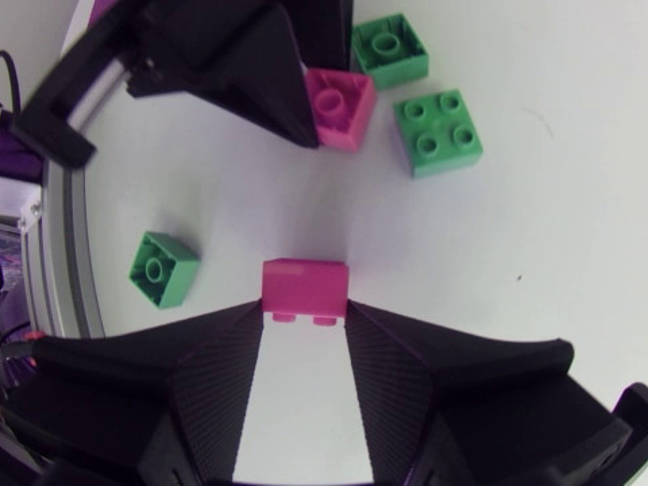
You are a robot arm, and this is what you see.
Relative to the camera, the small red brick at (304, 282) sits at a depth of 10.8 cm.
As the crow flies, point (517, 338) to the small red brick at (304, 282) is 10.2 cm.
Of point (354, 158) and point (361, 334), nearest the camera position is point (361, 334).
Taking depth into account, point (219, 41) and point (354, 158) are 9.0 cm apart.
From the lens, point (363, 180) is about 14.0 cm away.
The Euclidean distance from point (466, 299) to point (215, 181) measures 14.3 cm.
